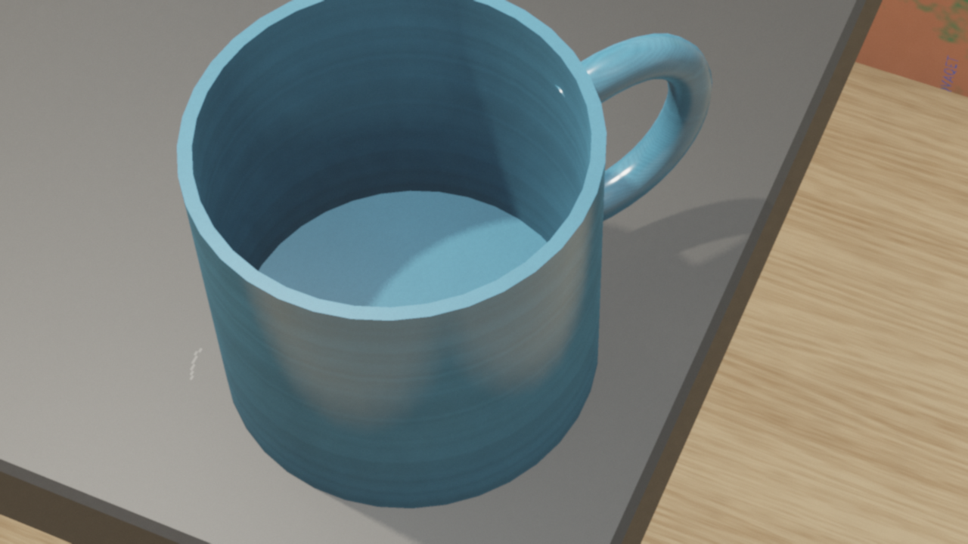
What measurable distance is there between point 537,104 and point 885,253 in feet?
3.139

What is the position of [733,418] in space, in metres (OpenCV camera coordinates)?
(0.154, 0.091, 1.327)

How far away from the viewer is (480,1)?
1.491 feet

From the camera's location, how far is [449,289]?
1.647 feet

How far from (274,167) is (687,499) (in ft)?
2.761

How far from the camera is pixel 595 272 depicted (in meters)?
0.451

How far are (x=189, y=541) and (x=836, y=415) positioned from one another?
89.9cm

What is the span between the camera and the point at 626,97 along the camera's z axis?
538 millimetres

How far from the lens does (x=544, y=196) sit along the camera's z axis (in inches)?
19.48

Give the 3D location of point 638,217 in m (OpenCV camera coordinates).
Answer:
(0.037, -0.013, 0.517)

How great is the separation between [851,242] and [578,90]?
3.217 ft

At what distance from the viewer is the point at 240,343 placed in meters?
0.445

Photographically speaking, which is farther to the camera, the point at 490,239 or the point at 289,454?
the point at 490,239

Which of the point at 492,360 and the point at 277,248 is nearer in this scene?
the point at 492,360

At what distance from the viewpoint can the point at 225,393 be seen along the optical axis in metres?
0.492

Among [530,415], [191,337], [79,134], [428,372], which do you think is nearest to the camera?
[428,372]

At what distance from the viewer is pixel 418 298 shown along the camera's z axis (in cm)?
50.1
